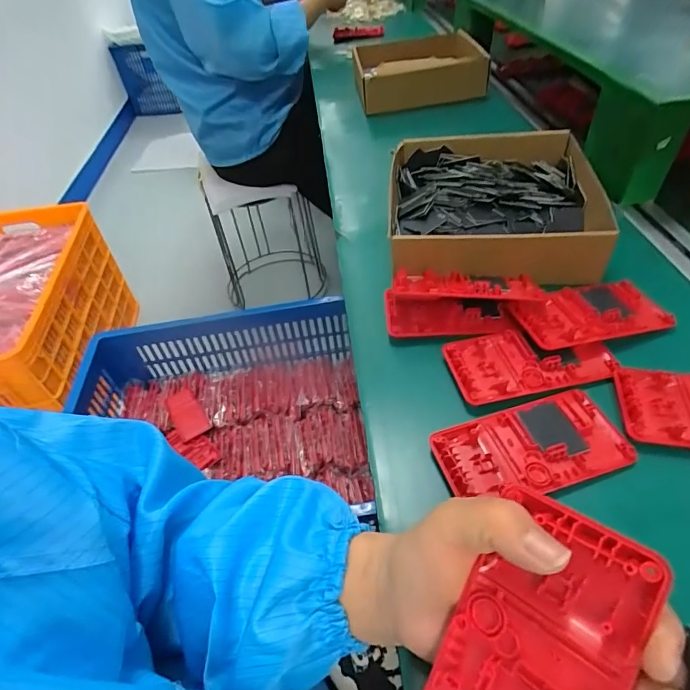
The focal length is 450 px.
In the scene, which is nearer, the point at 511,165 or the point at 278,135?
the point at 511,165

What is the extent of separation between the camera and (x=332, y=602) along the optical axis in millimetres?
222

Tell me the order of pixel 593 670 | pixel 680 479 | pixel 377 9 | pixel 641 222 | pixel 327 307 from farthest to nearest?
pixel 377 9
pixel 327 307
pixel 641 222
pixel 680 479
pixel 593 670

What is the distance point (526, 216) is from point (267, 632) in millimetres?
428

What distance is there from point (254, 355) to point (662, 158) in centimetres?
83.3

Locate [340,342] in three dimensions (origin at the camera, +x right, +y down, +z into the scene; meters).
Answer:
(-0.010, -0.005, 1.055)

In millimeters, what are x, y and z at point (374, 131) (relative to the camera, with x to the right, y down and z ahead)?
(49, -355, 742)

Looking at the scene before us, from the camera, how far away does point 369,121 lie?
0.719 meters

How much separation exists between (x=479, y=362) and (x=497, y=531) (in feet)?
0.652

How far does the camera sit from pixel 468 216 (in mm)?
458

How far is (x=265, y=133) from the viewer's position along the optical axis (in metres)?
1.063

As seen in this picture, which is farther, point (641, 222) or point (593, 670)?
point (641, 222)

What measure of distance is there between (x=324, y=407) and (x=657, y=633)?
83.9 centimetres

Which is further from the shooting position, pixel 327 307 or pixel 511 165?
pixel 327 307

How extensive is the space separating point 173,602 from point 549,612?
0.646 feet

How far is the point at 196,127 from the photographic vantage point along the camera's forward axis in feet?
3.505

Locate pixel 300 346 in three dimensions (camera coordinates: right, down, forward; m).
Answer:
(-0.104, 0.004, 1.049)

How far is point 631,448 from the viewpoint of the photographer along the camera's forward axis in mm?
286

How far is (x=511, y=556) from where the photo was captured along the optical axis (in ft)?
0.536

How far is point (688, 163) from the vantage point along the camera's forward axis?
56.9cm

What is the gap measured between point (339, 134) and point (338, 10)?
0.615 metres

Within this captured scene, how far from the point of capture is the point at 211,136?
107.5cm

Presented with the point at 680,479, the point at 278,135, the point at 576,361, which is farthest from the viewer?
the point at 278,135
